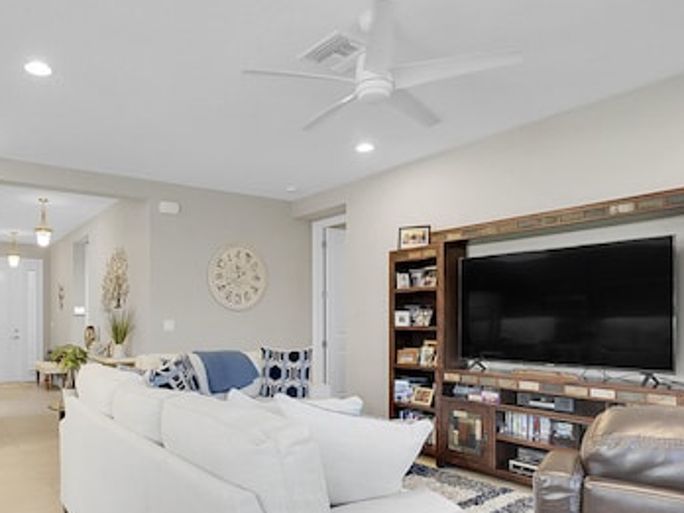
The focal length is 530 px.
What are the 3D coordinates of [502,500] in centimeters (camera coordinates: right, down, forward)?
(99, 156, 342)

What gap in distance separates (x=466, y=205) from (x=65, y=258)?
23.1ft

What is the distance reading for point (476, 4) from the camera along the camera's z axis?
106 inches

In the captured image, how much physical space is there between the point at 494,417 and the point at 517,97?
2.17 meters

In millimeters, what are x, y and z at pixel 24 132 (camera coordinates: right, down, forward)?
(-2432, -944, 3841)

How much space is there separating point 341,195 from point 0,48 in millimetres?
3642

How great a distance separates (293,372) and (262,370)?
0.27 metres

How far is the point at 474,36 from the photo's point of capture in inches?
117

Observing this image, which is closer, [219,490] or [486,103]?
[219,490]

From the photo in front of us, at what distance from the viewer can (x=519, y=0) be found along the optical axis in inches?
106

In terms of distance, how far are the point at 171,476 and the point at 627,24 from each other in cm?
295

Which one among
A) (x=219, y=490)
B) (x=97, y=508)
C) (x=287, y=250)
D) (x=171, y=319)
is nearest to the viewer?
(x=219, y=490)

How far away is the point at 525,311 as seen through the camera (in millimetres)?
4030

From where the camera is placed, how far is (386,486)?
1698 millimetres

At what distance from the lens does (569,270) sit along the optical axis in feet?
12.7

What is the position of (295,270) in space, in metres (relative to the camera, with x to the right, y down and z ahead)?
(-0.60, 0.19, 6.45)

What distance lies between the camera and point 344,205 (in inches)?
230

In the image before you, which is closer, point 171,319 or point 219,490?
point 219,490

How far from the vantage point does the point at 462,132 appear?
4.41m

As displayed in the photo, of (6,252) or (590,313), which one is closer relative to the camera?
(590,313)

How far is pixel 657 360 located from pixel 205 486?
2937mm

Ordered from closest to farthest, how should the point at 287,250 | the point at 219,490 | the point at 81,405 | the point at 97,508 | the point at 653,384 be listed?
the point at 219,490
the point at 97,508
the point at 81,405
the point at 653,384
the point at 287,250

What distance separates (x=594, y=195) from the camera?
390 centimetres
